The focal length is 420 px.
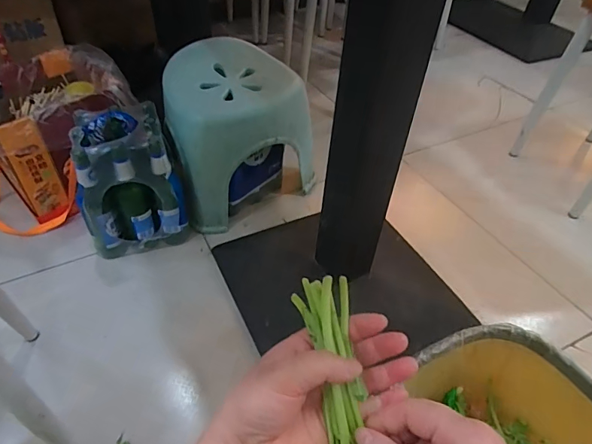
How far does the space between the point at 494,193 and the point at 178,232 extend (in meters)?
0.81

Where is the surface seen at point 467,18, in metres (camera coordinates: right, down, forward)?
(0.775, -0.927, 1.998)

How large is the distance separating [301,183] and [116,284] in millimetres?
505

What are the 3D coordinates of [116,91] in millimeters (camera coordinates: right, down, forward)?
(-390, -283, 883)

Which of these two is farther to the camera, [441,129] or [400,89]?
[441,129]

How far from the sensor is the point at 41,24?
947 mm

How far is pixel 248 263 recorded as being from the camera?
0.90m

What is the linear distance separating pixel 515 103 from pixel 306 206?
879 millimetres

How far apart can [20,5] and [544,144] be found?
1453 mm

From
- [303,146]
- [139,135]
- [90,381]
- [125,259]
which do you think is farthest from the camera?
[303,146]

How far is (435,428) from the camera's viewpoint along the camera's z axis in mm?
254

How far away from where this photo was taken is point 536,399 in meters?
0.53

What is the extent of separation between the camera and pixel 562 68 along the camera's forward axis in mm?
1063

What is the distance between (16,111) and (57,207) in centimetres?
26.9

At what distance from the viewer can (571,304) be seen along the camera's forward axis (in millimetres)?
898

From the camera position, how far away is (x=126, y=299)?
2.586ft

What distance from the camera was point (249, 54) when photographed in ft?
3.07

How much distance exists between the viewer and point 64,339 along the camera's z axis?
0.73 metres

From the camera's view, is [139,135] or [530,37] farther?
[530,37]

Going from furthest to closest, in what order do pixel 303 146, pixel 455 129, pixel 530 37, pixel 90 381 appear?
pixel 530 37 → pixel 455 129 → pixel 303 146 → pixel 90 381

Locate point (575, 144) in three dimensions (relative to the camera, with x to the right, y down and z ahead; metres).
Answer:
(0.821, -0.230, 1.322)

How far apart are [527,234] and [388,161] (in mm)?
611

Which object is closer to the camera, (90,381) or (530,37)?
(90,381)
